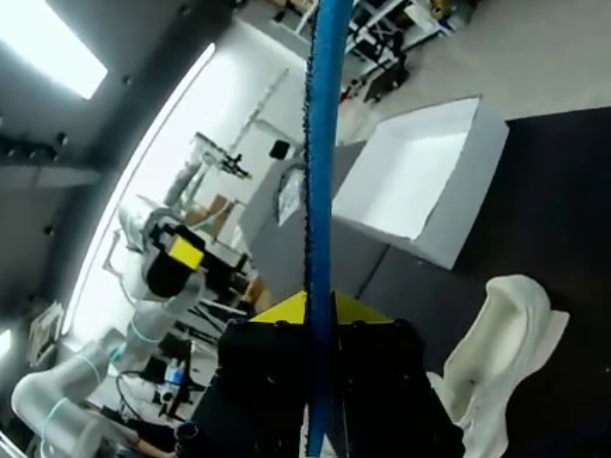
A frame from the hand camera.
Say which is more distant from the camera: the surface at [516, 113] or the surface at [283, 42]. the surface at [283, 42]
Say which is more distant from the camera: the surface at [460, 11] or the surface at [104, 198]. the surface at [104, 198]
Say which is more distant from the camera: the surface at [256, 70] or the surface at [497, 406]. the surface at [256, 70]
